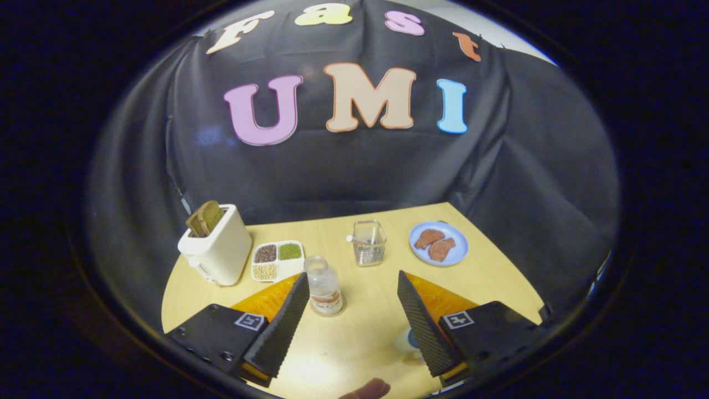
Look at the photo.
**the surface at (462, 262) further than 20 cm from cam**
Yep

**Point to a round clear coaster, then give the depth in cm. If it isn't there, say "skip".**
skip

**I'd like the distance from the camera to the table at (487, 271). Give it in cm. If it isn't there, say "skip".**
40.0 cm

**How far back from the lens is the surface at (430, 287)? Give it in cm.**
11.1 cm

